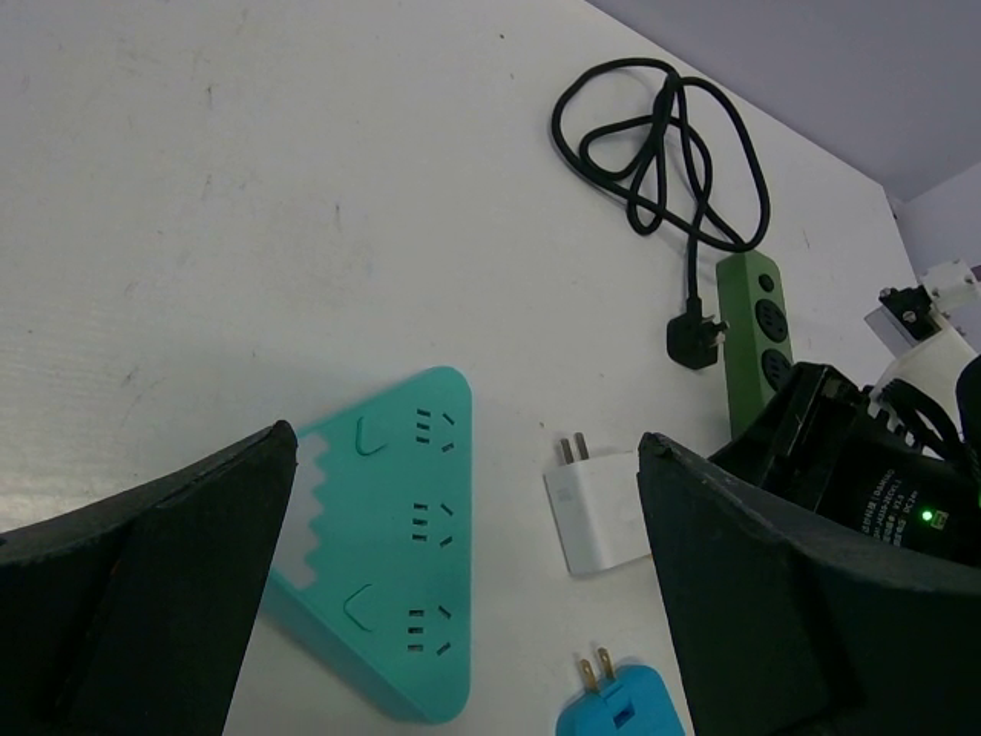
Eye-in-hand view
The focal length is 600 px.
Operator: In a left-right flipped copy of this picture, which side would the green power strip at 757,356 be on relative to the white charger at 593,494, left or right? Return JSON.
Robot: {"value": "left"}
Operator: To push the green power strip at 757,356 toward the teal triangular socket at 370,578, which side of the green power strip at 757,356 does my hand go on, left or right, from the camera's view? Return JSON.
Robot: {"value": "right"}
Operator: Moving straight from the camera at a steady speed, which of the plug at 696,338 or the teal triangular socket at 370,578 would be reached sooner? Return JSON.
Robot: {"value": "the teal triangular socket"}
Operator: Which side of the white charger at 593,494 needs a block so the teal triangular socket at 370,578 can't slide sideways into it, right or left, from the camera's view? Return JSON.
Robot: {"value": "left"}
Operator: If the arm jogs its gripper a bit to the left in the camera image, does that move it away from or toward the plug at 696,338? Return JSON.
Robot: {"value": "away from"}
